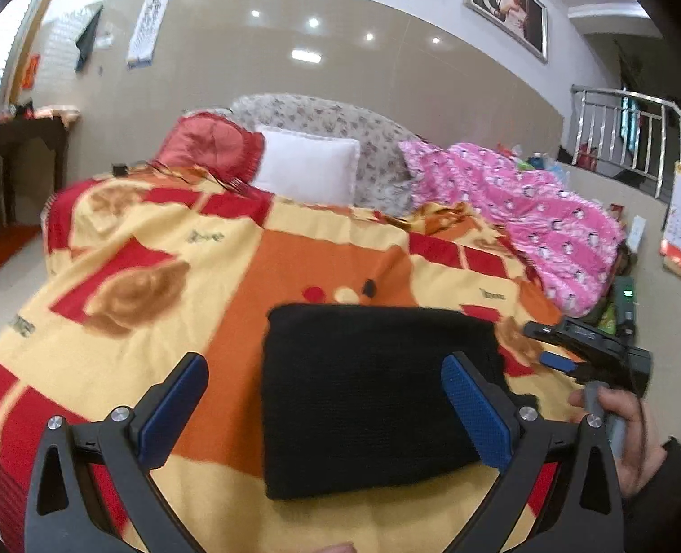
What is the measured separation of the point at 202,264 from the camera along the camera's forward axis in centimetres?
30.5

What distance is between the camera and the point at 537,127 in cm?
150.1

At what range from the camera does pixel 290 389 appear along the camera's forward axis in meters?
0.15

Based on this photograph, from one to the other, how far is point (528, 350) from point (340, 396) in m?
0.33

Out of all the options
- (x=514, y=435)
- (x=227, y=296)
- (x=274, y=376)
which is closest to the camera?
(x=514, y=435)

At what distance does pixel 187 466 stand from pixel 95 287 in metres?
0.22

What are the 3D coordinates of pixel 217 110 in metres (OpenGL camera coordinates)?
(-0.520, 0.720, -0.951)

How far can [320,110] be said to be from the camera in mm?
1025

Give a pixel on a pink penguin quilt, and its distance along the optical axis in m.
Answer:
[541,213], 0.889 m

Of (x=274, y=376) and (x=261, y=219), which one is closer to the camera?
(x=274, y=376)

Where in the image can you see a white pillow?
[307,168]

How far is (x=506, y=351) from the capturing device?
0.31 meters

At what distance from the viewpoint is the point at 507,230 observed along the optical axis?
1042mm

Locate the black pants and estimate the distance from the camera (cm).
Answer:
(375, 397), 15.7 cm

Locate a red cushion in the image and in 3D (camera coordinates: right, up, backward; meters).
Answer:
(209, 144), at (-0.471, 0.482, -0.840)

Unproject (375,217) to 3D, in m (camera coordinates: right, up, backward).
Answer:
(0.114, 0.188, -0.874)

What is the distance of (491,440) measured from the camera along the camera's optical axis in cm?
6.4

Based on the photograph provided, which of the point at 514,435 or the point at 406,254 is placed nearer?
the point at 514,435

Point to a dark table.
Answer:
[33, 134]

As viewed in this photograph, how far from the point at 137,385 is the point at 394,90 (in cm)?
165.2

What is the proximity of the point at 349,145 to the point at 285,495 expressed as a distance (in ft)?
3.62

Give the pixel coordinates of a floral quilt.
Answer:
(334, 115)

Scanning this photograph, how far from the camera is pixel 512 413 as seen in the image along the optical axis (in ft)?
0.21
